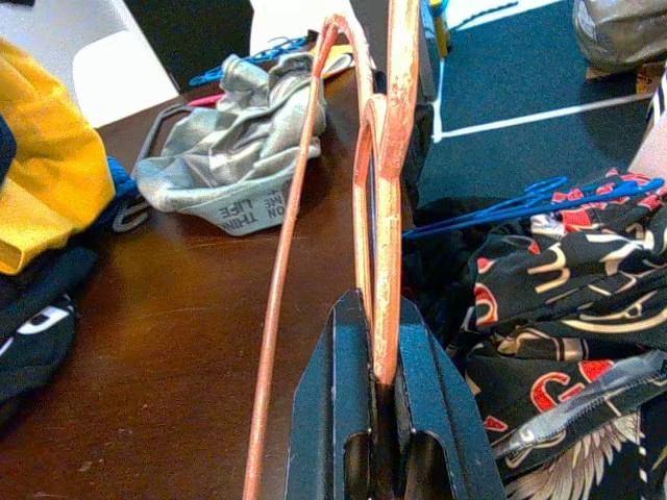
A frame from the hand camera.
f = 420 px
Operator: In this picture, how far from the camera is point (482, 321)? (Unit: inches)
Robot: Around 12 in.
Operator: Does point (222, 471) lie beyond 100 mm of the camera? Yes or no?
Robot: Yes.
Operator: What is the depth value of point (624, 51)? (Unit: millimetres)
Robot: It's 1300 mm away.
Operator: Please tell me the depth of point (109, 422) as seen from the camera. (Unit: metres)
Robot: Somewhere near 0.27 m.
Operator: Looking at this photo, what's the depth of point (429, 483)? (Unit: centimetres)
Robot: It's roughly 7 cm from the lens.
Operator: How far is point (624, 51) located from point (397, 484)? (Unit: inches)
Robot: It's about 65 in.
